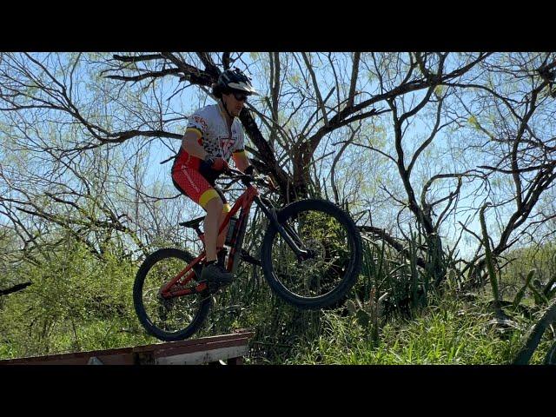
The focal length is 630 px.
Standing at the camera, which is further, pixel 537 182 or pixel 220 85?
pixel 537 182

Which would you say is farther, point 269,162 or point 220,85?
point 269,162

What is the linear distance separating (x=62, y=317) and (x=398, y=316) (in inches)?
175

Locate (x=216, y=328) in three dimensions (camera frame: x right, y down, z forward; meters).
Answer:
(-0.80, 1.57, 8.21)

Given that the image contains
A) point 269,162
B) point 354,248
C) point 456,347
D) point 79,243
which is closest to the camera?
point 354,248

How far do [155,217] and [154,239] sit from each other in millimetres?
1846

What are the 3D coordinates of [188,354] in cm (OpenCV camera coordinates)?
(-66, 107, 464)

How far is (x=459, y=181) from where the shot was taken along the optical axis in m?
10.2

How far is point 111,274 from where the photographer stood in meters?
8.19

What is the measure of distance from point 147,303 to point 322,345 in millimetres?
2133

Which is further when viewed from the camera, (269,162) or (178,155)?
(269,162)

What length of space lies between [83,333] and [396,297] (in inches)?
170

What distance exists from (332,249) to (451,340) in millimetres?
2086

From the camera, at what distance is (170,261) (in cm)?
736

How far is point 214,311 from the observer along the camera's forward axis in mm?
8305

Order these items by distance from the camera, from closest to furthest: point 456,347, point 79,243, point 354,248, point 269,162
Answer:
point 354,248 → point 456,347 → point 79,243 → point 269,162

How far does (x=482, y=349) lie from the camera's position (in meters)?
6.69

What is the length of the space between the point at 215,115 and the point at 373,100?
6.11m

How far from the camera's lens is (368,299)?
8133 millimetres

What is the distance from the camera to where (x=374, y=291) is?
7.55 m

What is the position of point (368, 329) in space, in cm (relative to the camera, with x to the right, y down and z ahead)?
(105, 140, 729)

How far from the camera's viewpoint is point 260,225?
8.16 m

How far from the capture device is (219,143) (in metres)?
4.80
